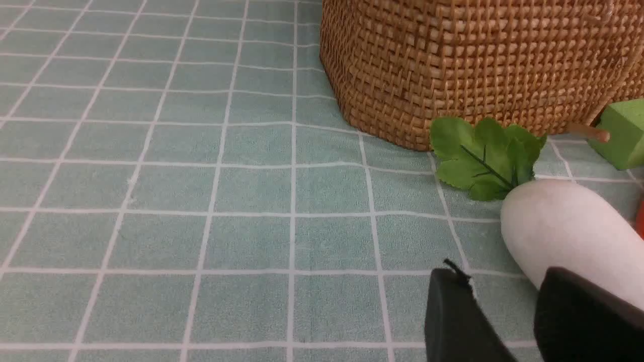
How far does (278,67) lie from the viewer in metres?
0.381

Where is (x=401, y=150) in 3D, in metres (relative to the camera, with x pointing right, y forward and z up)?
(0.054, 0.320, 0.026)

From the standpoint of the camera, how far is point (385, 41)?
11.05 inches

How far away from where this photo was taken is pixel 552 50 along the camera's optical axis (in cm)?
28.8

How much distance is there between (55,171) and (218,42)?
182mm

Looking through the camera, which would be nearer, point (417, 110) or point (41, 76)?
point (417, 110)

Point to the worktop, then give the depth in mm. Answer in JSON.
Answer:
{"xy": [202, 201], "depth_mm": 272}

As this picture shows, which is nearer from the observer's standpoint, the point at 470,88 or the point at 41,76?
the point at 470,88

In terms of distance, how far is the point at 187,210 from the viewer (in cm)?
26.6

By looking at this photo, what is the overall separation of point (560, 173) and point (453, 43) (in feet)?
0.419

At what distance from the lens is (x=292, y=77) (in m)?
0.372

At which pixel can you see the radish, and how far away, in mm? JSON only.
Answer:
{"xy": [564, 226], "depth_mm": 222}

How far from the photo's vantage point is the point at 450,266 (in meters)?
0.254

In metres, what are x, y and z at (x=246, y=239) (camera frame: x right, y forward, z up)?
(-0.044, 0.255, -0.030)

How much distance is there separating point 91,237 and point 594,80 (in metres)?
0.334

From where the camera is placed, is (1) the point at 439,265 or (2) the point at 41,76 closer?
(1) the point at 439,265

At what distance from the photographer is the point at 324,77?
377mm

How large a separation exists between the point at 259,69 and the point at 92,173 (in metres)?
0.158

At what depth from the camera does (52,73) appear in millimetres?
345
